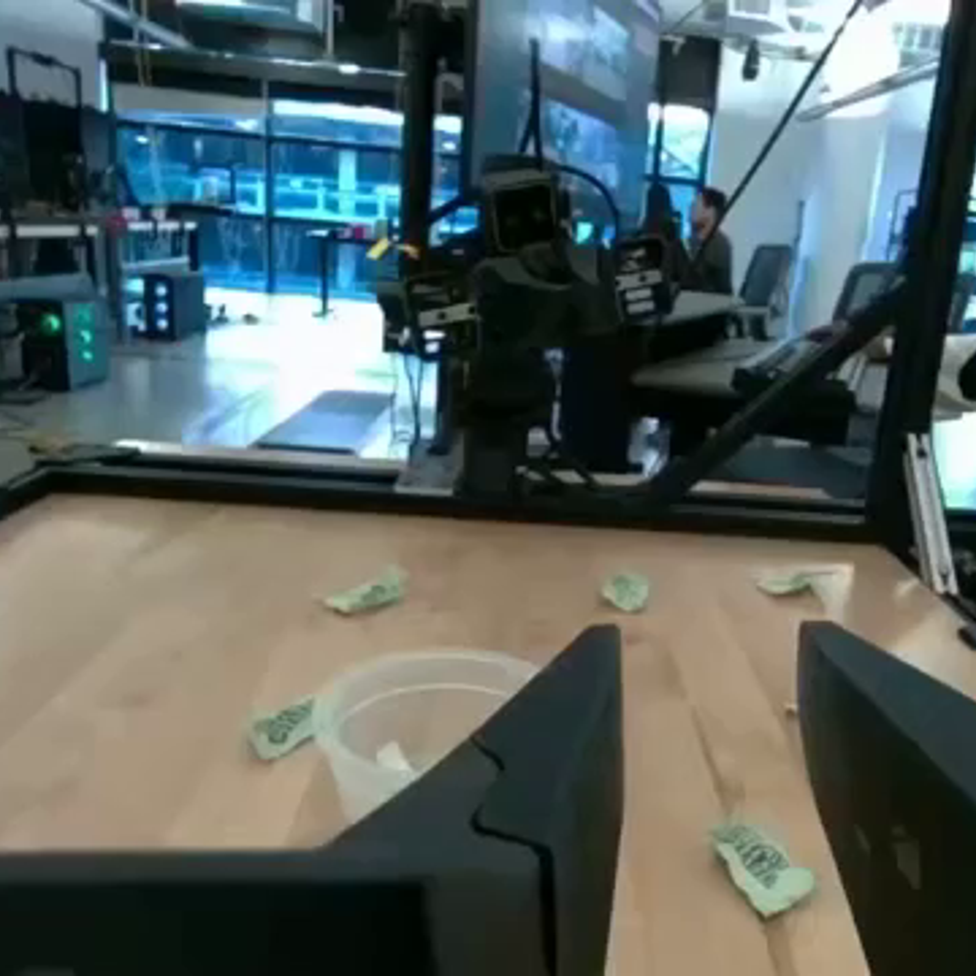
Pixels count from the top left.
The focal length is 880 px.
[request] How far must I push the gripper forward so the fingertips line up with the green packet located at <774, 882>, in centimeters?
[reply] Approximately 18.4 cm.
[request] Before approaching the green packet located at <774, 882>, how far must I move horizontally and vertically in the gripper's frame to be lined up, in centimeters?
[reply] Move the gripper 5.1 cm right and 21.3 cm down.
